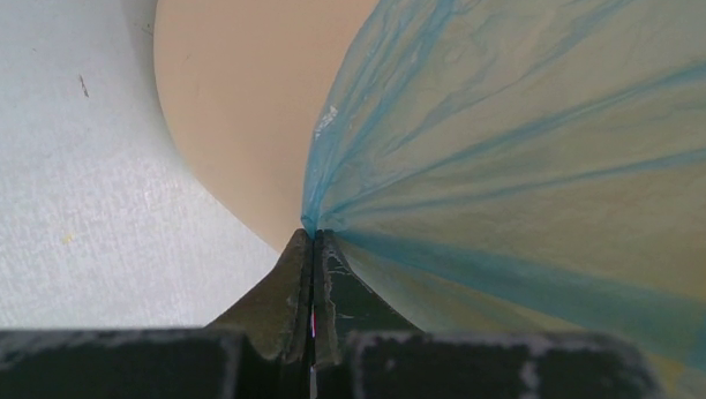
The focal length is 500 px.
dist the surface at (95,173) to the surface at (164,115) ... 0.043 m
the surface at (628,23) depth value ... 0.211 m
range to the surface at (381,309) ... 0.087 m
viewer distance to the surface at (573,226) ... 0.224 m
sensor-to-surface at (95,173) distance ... 0.228 m
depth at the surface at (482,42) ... 0.203 m
